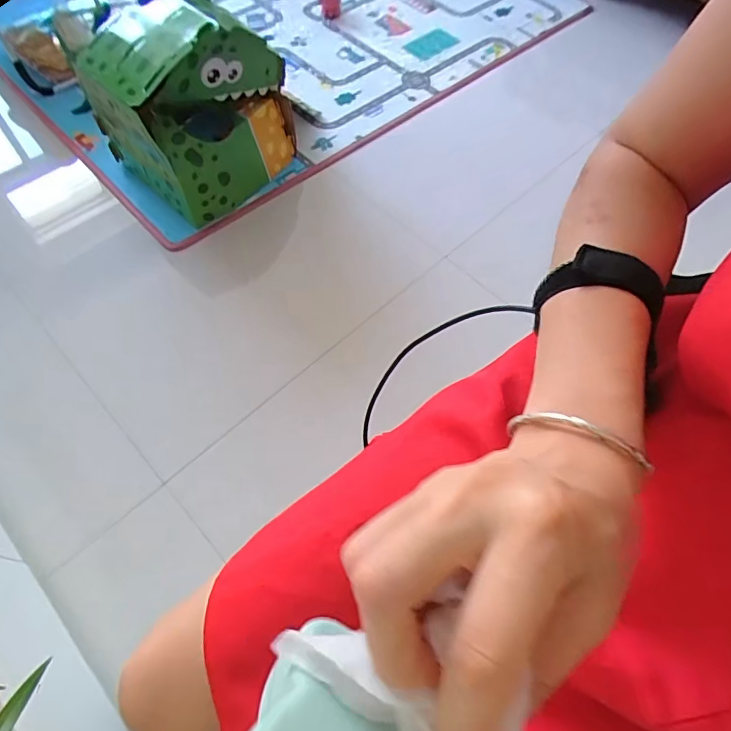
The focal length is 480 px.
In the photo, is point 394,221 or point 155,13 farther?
point 394,221

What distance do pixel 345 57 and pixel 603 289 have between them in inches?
69.59

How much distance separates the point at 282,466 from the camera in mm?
997

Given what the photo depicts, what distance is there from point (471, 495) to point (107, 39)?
4.102 feet

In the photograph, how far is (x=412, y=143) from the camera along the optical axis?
162.2 centimetres

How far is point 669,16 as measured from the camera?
2.10 meters

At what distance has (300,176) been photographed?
1365mm

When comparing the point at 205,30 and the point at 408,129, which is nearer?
the point at 205,30

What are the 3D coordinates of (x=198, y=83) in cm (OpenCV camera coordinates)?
(-37.3, -63.1, 104.7)

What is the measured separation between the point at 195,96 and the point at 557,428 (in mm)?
1176

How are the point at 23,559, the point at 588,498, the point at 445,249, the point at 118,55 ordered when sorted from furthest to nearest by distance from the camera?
the point at 445,249
the point at 118,55
the point at 23,559
the point at 588,498

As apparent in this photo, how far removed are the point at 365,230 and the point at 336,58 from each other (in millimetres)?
596

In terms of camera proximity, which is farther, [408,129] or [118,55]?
[408,129]

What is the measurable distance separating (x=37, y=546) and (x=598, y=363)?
943 mm

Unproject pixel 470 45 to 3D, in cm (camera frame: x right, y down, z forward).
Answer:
(40.1, -122.4, 181.0)

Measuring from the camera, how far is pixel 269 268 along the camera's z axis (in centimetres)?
165.5

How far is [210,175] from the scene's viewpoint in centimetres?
115.0

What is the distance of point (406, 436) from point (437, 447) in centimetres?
3.6

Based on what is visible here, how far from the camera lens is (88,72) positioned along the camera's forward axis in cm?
97.6

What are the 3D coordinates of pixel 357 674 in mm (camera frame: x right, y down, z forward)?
(-2, 86, 135)

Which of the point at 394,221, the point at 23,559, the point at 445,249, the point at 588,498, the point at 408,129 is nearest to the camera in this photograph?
the point at 588,498

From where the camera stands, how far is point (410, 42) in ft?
5.77

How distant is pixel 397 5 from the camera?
1.81 meters
